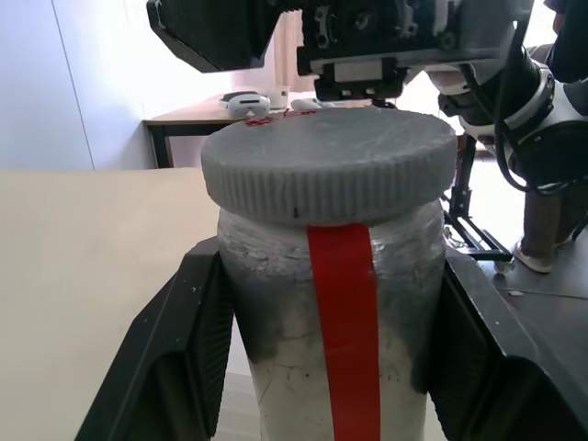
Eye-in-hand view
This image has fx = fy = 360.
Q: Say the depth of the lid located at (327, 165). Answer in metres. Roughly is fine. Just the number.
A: 0.06
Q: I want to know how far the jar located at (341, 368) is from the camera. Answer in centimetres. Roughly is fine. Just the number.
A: 7
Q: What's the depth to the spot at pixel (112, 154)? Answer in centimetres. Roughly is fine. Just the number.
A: 98
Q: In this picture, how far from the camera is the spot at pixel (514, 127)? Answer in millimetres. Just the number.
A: 287
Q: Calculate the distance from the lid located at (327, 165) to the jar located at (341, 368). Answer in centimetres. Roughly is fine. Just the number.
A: 4
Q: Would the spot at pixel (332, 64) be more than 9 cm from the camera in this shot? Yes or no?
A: yes
